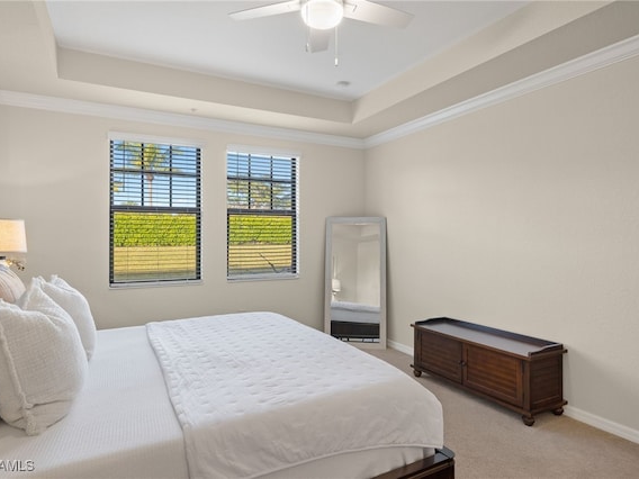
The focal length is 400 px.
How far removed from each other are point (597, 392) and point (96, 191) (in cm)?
451

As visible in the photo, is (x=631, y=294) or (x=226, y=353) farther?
(x=631, y=294)

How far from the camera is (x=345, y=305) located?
195 inches

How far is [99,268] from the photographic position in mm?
3896

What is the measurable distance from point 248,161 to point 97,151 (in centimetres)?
155

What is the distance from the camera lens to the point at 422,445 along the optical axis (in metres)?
1.79

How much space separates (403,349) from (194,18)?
153 inches

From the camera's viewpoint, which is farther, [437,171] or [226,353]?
[437,171]

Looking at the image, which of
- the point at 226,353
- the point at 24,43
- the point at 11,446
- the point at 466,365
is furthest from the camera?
the point at 466,365

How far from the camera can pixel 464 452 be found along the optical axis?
98.6 inches

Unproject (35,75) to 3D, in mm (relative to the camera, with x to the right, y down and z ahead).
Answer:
(-2234, -1288, 3157)

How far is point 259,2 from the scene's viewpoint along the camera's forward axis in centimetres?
269

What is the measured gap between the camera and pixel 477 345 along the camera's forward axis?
3234 mm

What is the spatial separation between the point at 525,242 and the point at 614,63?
139cm

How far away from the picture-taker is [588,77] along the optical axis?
9.53 ft

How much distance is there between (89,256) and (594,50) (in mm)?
4463

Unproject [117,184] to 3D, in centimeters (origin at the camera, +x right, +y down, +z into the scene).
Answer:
(-202, -55, 403)

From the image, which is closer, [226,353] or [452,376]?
[226,353]

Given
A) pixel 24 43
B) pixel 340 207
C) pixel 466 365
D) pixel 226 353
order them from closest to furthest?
pixel 226 353 → pixel 24 43 → pixel 466 365 → pixel 340 207

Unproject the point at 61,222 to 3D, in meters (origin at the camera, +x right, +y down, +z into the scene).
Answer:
(-2.40, -0.16, 3.74)

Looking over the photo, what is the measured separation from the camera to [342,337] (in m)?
4.99

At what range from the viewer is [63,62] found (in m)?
3.22

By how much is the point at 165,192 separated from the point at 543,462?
3916 mm
